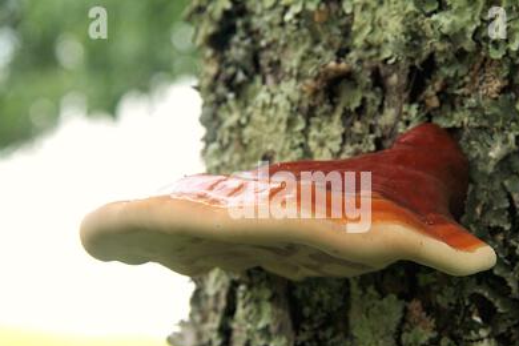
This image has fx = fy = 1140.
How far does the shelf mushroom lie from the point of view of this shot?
Roughly 16.1 inches

